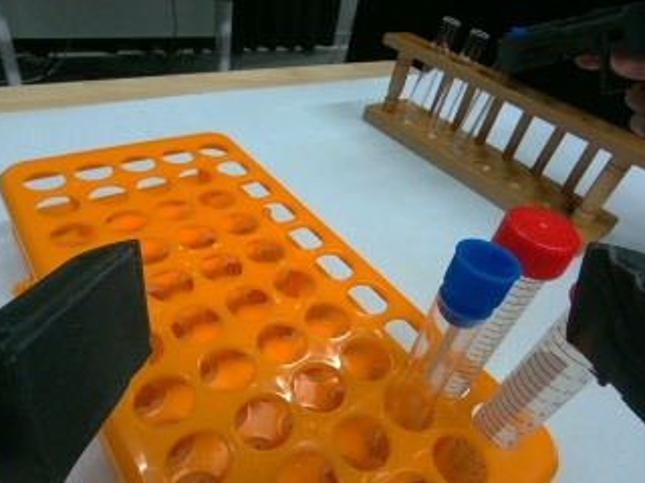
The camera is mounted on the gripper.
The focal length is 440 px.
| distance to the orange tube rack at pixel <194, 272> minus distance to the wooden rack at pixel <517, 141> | -0.218 m |
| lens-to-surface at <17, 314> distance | 0.060 m |
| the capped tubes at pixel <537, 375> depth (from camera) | 0.127 m |
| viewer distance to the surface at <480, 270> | 0.109 m |
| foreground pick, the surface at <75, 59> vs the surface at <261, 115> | the surface at <261, 115> |
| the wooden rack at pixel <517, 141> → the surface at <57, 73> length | 1.935 m |
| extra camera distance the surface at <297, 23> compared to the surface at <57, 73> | 0.698 m |
